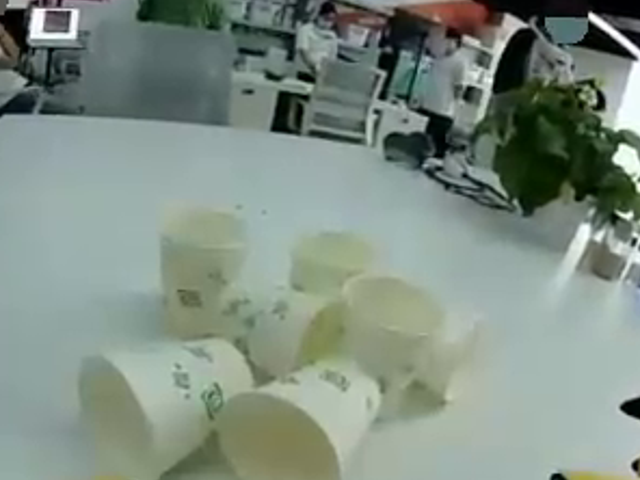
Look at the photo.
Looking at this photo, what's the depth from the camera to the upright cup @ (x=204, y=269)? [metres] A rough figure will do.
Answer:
About 0.31 m.
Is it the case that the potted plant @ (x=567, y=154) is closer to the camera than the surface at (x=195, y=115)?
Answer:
yes
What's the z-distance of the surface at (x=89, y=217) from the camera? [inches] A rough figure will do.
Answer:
Close to 19 in.
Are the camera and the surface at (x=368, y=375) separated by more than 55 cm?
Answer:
no
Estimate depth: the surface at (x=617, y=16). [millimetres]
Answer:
About 4083 mm from the camera.
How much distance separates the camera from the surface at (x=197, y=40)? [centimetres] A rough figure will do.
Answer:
I'd estimate 128 cm.
